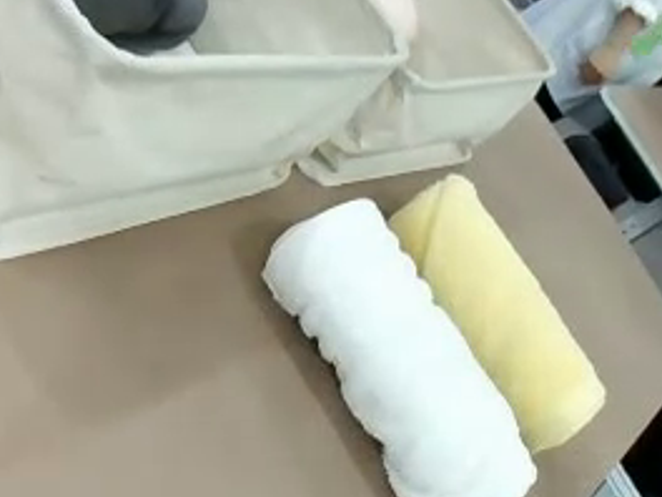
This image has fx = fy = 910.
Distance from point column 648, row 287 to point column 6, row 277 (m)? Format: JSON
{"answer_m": 0.852}
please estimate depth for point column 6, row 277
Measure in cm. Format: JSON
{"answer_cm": 43.2}
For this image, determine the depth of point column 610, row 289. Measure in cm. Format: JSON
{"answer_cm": 98.3}
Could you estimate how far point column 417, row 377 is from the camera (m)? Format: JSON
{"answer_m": 0.516}
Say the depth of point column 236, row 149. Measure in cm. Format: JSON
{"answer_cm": 51.8}
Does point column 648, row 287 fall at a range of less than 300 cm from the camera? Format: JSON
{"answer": true}
